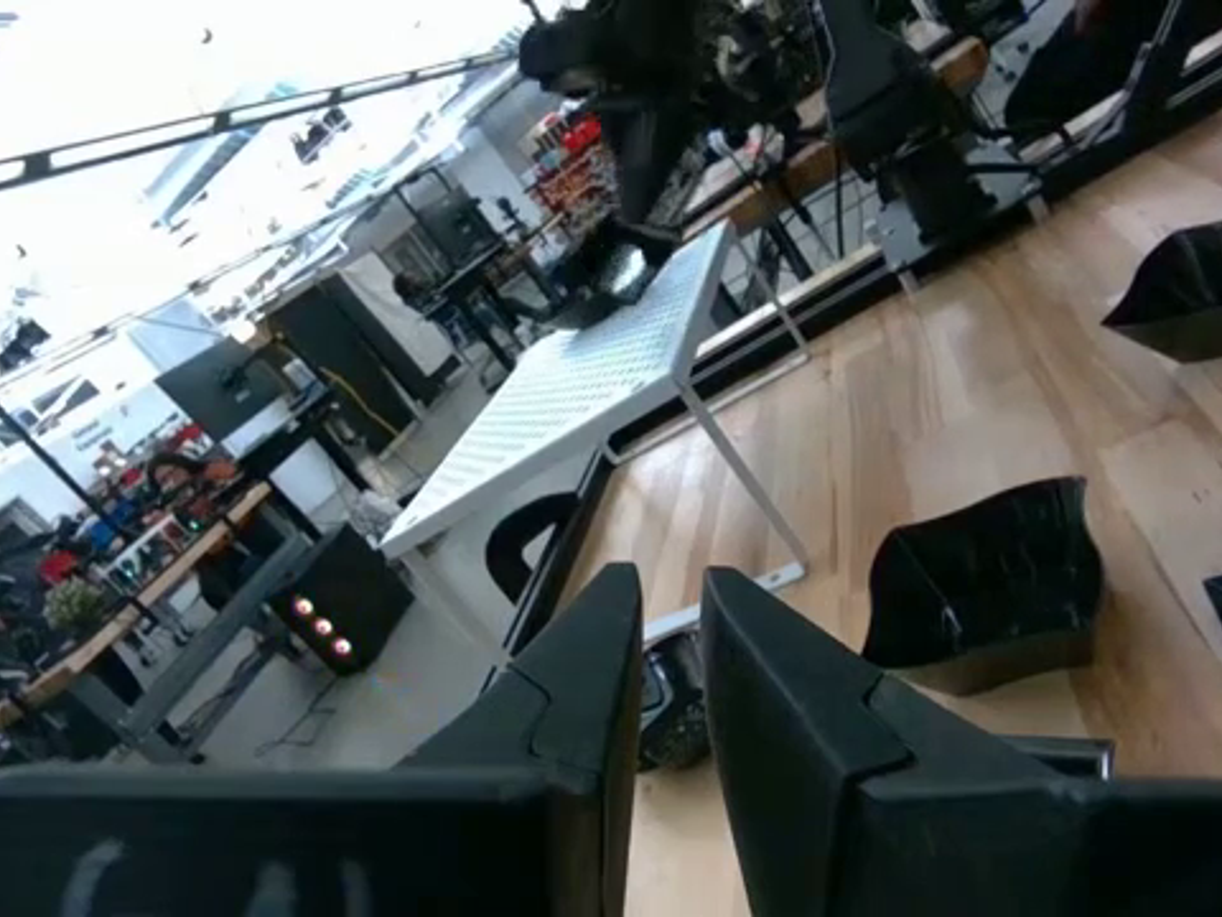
the larger rounded glossy black dish located at column 989, row 574 how wide

About 88 mm.

Depth estimate for the larger rounded glossy black dish located at column 989, row 574, please.

346 mm from the camera.

